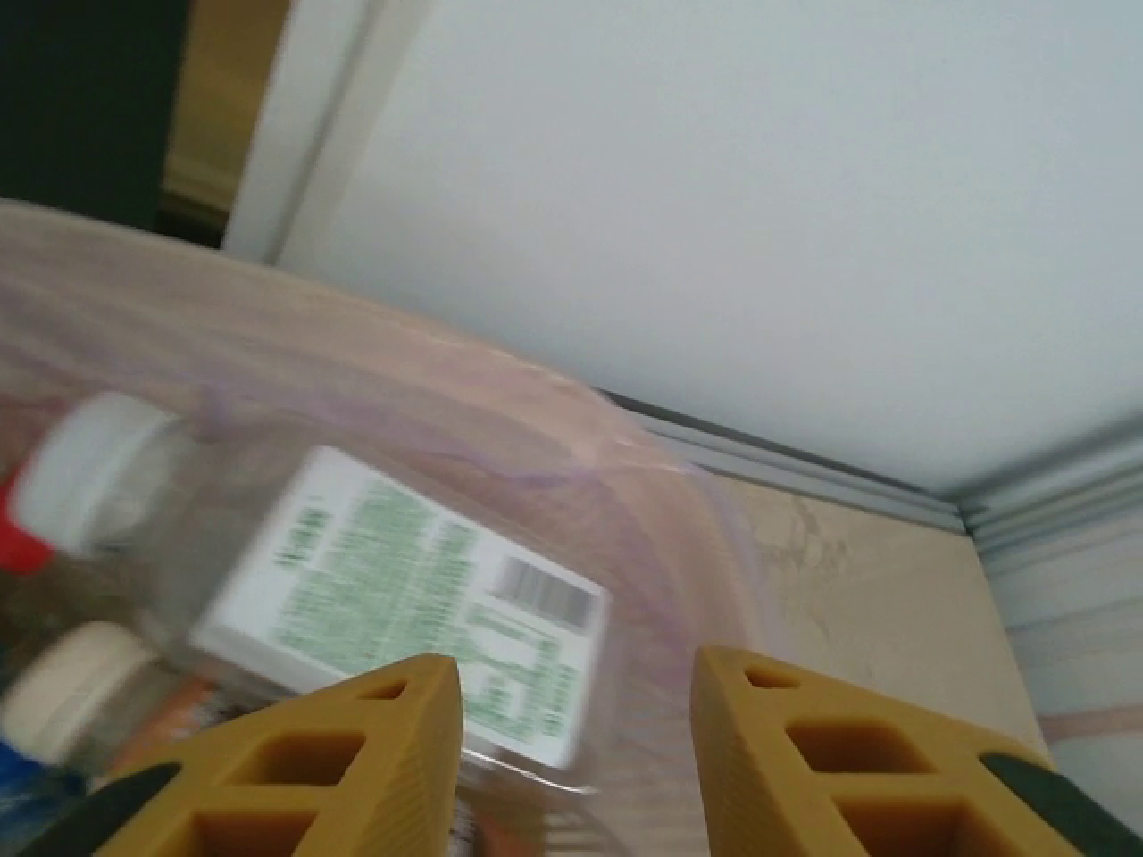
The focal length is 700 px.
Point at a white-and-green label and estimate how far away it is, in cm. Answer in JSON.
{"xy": [363, 575], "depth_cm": 17.8}
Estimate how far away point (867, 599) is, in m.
0.725
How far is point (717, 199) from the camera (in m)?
0.510
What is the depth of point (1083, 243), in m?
0.566
